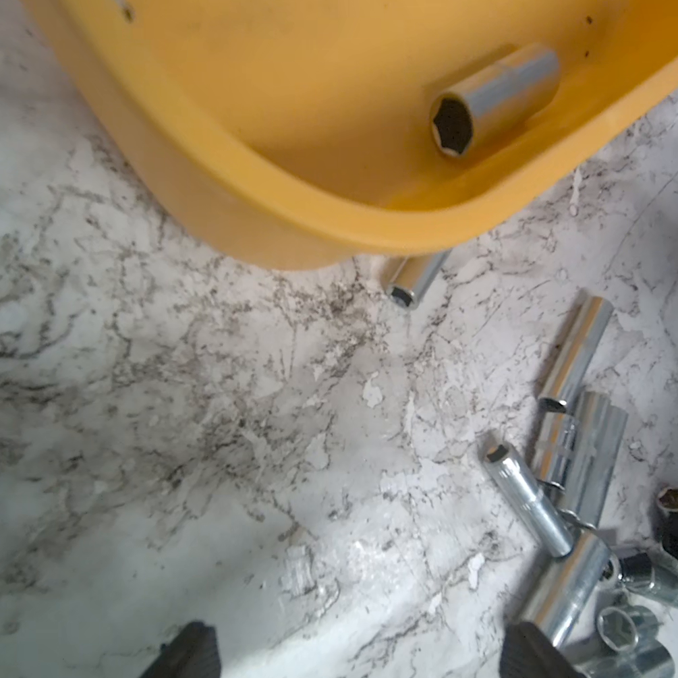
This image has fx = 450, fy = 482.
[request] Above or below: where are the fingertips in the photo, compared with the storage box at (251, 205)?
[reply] below
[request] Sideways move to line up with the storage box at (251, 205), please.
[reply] 1.3 cm to the left
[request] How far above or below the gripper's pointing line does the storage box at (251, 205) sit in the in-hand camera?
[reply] 8.1 cm up
